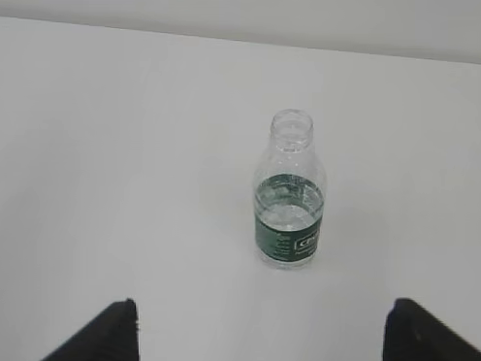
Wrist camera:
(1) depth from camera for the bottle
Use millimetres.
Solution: Roughly 366 millimeters
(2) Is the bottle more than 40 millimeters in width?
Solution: Yes
